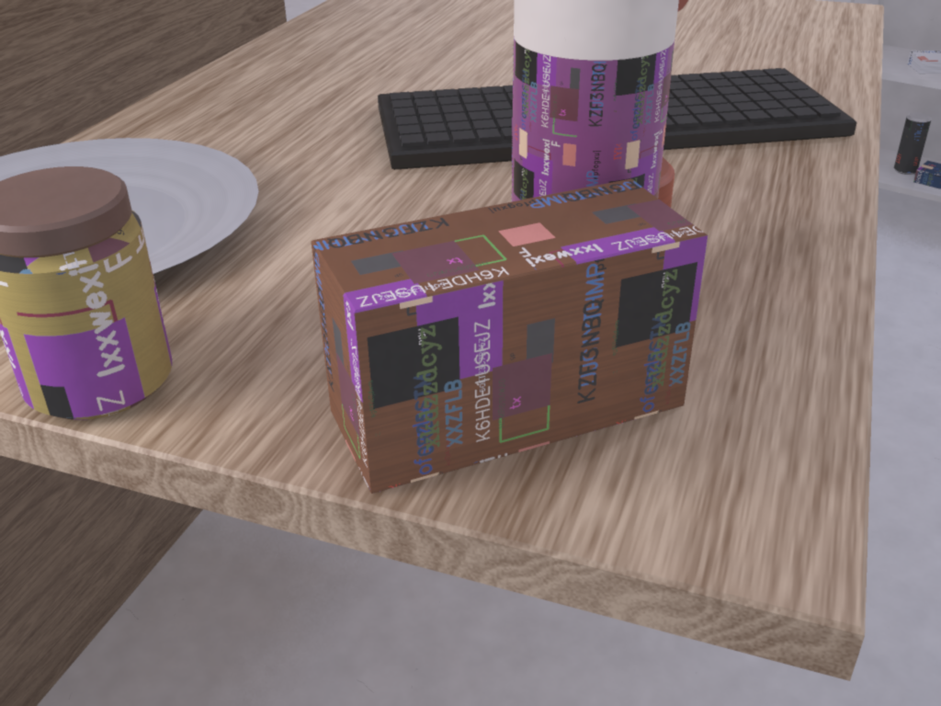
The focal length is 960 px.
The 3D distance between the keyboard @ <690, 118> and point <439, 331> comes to 431 millimetres.
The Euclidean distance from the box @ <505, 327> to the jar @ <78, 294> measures 188 millimetres.
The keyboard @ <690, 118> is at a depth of 735 millimetres.
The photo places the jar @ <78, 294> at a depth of 420 millimetres.
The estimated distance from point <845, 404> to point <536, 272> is 182 millimetres.
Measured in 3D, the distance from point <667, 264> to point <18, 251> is 275 millimetres.
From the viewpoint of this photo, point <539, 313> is 398 millimetres away.
